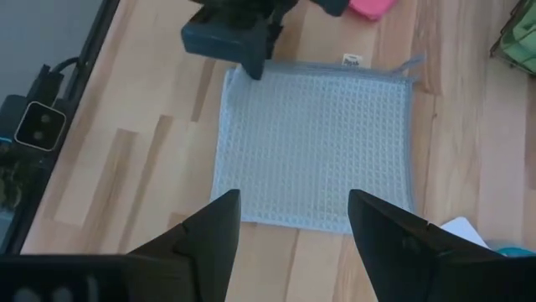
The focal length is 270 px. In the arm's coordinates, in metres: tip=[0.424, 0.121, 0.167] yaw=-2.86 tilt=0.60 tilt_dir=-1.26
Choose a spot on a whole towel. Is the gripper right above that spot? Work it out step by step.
Whole towel: at (314, 143)
Where the gripper would land: (283, 211)
Gap right in the picture: about 0.034 m
Gap up in the picture: about 0.071 m
Picture right, in the arm's axes = (cos(yaw), sin(yaw)) = (cos(-2.86), sin(-2.86)) = (-0.961, -0.278)
Picture up, in the arm's axes = (-sin(yaw), cos(yaw)) = (0.278, -0.961)
Move = gap right * picture right + gap up * picture up = 0.034 * (-0.961, -0.278) + 0.071 * (0.278, -0.961) = (-0.013, -0.078) m
Target = tip + move = (0.424, 0.121) + (-0.013, -0.078) = (0.411, 0.043) m
Length of the move = sqrt((-0.013)^2 + (-0.078)^2) = 0.079 m
Lined up (within 0.02 m)? 0.079 >= 0.02, so no
